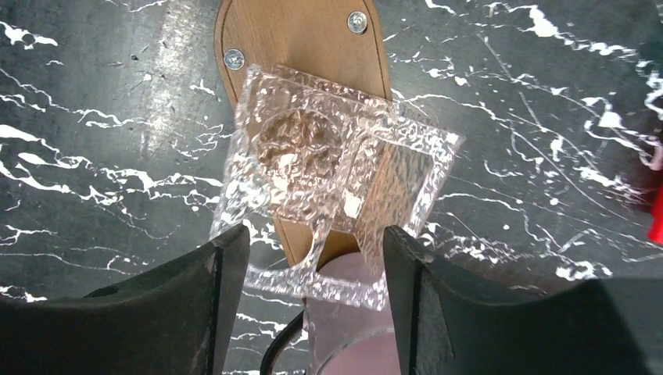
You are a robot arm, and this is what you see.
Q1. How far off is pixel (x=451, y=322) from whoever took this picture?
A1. 6.7cm

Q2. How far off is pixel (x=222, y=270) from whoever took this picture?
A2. 11.2cm

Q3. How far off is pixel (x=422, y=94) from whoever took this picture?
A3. 25.1cm

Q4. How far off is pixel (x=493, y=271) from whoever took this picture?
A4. 33.3cm

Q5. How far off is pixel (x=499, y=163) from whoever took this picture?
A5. 28.4cm

